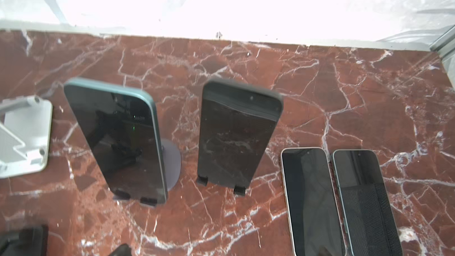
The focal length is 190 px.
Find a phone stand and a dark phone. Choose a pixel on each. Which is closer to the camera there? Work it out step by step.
Phone stand: at (15, 141), depth ≈ 24.2 cm
Dark phone: at (241, 109), depth ≈ 16.9 cm
Compare the depths: 16.9 < 24.2
Answer: dark phone
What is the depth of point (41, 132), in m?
0.29
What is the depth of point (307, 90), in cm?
34.5
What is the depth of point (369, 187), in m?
0.28
